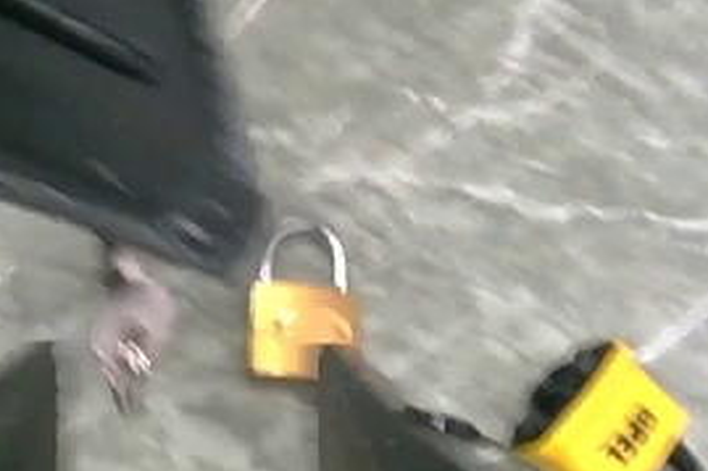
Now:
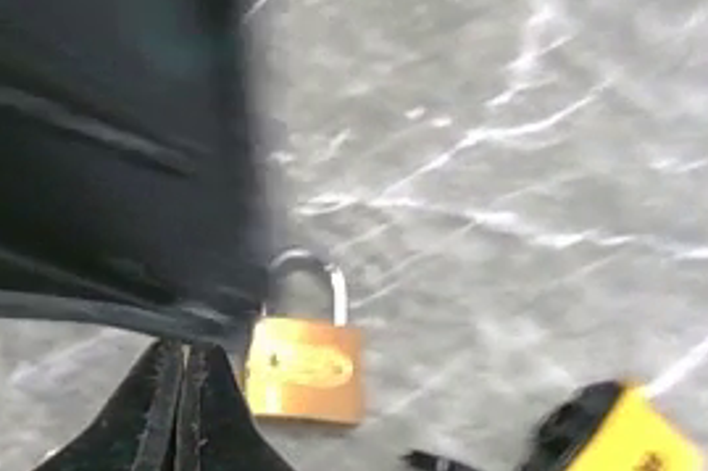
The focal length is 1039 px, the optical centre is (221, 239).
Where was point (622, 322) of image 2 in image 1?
[617, 291]
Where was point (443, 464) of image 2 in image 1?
[439, 420]
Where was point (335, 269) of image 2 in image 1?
[337, 240]
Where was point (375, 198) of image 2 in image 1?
[377, 175]
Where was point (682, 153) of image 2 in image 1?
[676, 131]
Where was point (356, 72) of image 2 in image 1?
[357, 56]
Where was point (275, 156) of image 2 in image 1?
[279, 136]
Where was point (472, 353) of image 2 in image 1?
[470, 320]
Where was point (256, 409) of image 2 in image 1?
[262, 368]
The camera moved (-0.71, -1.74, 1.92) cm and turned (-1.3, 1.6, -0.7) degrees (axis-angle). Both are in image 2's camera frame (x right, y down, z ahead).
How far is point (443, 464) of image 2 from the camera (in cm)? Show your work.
Match in image 1: (439, 420)
Lens distortion: small
Corrected for the turn = (439, 420) rotated by (1.3, -1.6, 0.7) degrees = (406, 397)
Disparity in y = 397 − 464 = -67 px
Pixels from centre = 397 − 239 = 158 px
Depth = (focal length × move down − pixels from centre × move ahead) / disparity = (1039 × (-1.74) − 158 × 1.92) / (-67) = (-1807.86 − 303.36) / (-67) = -2111.22 / (-67) = 31.5 cm
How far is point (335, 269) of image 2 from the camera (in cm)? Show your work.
Match in image 1: (337, 240)
Lens distortion: small
Corrected for the turn = (337, 240) rotated by (1.3, -1.6, 0.7) degrees = (308, 218)
Disparity in y = 218 − 269 = -51 px
Pixels from centre = 218 − 239 = -21 px
Depth = (focal length × move down − pixels from centre × move ahead) / disparity = (1039 × (-1.74) − (-21) × 1.92) / (-51) = (-1807.86 − (-40.32)) / (-51) = -1767.54 / (-51) = 34.7 cm
